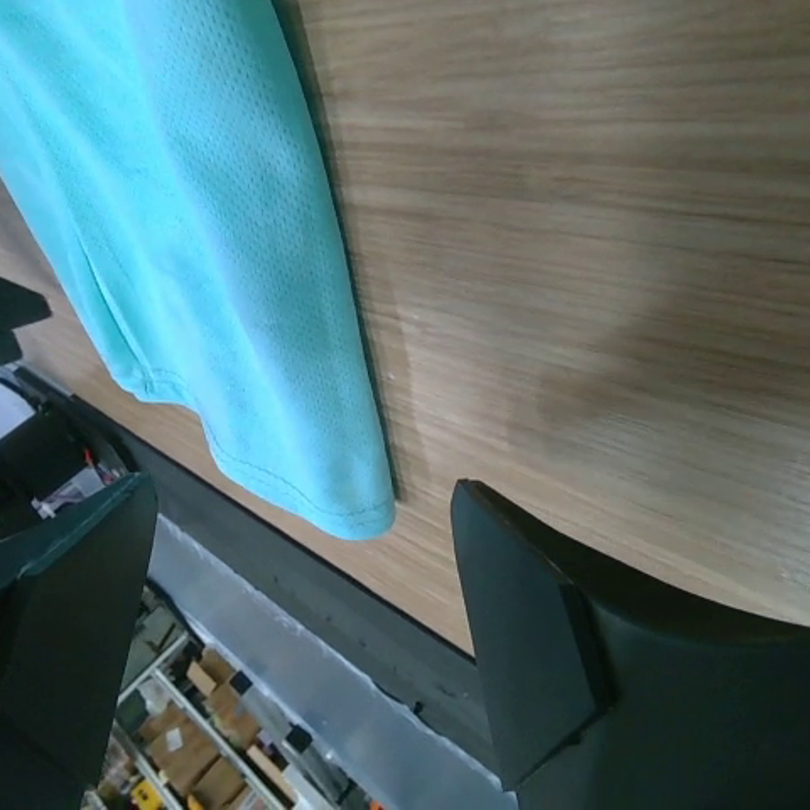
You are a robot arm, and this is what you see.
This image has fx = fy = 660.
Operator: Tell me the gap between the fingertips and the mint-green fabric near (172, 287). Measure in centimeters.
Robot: 8.3 cm from the fingertips.
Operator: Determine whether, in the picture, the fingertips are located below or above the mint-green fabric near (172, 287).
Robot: In the picture, the fingertips are below the mint-green fabric near (172, 287).
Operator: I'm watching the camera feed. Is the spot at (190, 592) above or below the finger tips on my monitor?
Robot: The spot at (190, 592) appears below the finger tips in the 2D image.
